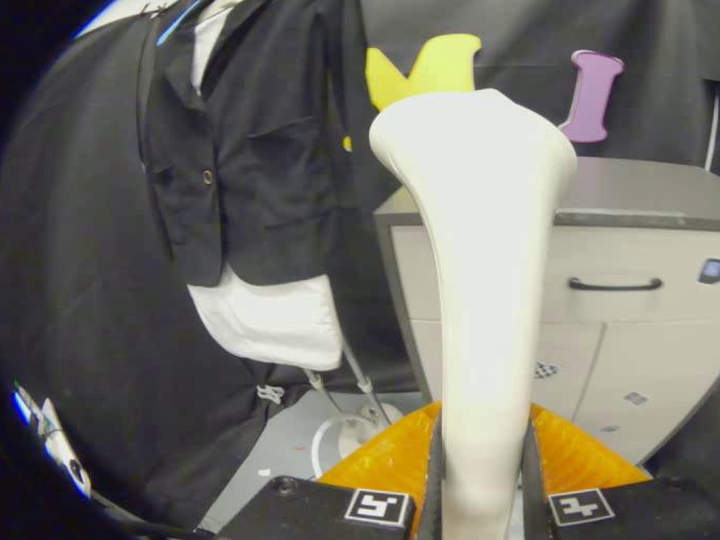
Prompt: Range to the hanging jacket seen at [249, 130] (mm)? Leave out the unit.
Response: 417

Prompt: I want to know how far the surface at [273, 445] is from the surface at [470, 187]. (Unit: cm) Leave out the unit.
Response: 154.7

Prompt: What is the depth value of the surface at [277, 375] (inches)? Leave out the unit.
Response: 62.2

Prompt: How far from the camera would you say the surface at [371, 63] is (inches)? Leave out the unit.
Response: 25.8

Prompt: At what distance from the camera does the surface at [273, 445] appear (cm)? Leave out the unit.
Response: 127.0

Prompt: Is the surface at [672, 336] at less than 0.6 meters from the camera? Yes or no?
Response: yes

